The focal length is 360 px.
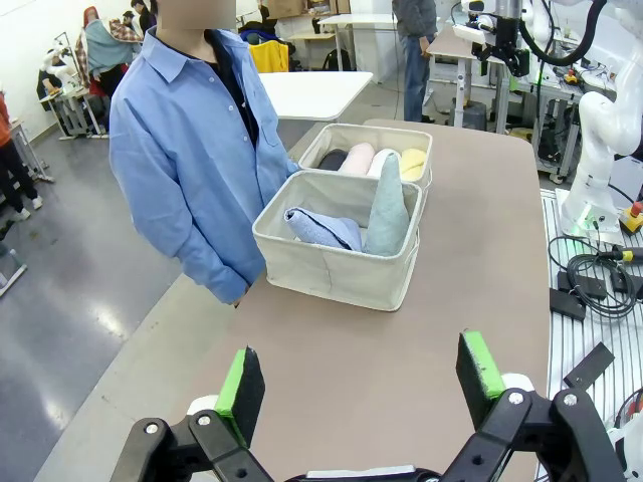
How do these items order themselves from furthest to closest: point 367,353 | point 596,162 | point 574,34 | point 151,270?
point 574,34 > point 151,270 > point 596,162 > point 367,353

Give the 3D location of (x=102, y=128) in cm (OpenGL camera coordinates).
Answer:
(-279.0, 150.2, -393.4)

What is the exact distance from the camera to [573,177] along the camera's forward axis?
2240 mm

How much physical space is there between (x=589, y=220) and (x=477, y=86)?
3609 mm

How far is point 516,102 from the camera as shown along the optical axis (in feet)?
9.018

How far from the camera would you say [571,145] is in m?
2.078

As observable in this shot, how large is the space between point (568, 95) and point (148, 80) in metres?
2.446

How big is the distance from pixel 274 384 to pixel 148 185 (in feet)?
1.340

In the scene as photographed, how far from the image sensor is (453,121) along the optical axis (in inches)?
106.50

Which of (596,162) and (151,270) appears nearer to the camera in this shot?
(596,162)

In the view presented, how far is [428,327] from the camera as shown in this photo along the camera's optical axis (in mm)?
622

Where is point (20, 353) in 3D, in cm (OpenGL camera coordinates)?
(-194.3, -70.9, -170.6)

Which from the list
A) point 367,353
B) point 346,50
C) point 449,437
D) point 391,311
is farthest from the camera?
point 346,50

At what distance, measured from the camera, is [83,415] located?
140.1 cm

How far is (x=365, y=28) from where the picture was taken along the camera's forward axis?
12.741 feet

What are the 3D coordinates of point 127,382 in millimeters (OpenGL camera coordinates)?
(-955, -680, -1539)

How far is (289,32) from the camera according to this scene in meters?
4.216

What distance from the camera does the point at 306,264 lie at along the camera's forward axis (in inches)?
25.53

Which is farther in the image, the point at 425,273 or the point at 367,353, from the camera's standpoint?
the point at 425,273

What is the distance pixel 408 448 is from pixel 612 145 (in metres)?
0.893

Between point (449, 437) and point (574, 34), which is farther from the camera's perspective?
point (574, 34)

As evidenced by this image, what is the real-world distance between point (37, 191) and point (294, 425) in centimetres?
424.9

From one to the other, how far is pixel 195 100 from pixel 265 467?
2.036 feet
